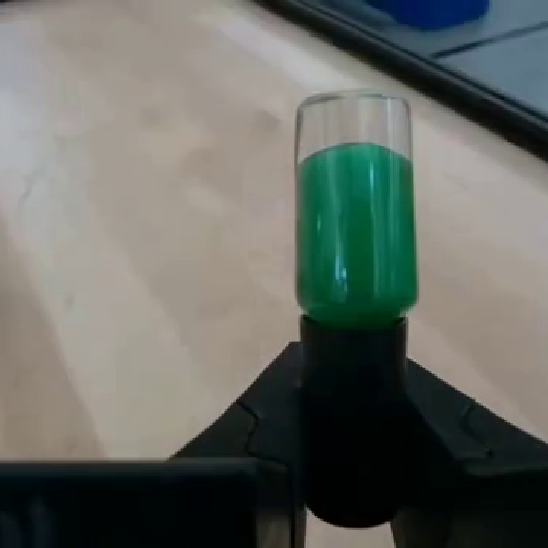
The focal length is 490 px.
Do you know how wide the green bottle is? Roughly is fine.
17 millimetres.
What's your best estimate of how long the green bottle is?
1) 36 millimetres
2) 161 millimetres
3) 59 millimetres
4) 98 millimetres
1
